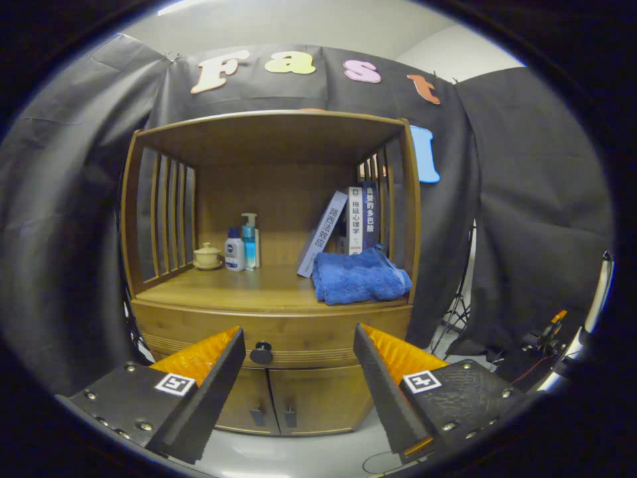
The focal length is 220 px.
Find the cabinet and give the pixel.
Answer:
[386, 332]

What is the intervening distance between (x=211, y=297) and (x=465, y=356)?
139.0 centimetres

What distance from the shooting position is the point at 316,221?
0.692 m

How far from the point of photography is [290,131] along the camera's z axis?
1.285 feet

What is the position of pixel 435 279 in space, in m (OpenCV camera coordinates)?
(0.577, 0.220, 0.938)

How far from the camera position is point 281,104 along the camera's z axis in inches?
24.76

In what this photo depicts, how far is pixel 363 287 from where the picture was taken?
1.128ft

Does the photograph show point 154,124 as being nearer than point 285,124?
No

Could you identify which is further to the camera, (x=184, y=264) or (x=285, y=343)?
(x=184, y=264)

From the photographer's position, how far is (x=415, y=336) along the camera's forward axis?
1.013 meters

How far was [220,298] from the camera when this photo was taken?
14.45 inches

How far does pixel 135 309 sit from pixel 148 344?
97 millimetres

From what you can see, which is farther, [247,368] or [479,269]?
[479,269]

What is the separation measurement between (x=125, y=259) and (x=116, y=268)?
0.423 metres

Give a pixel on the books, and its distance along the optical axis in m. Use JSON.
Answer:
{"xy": [350, 222], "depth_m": 0.525}

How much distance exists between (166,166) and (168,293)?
35.1 centimetres

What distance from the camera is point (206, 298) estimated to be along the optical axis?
358mm

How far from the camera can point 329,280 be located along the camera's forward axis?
35.6 cm

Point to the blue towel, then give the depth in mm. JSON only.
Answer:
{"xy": [360, 277], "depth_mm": 353}

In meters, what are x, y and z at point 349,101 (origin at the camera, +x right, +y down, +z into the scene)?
(0.134, -0.622, 0.691)
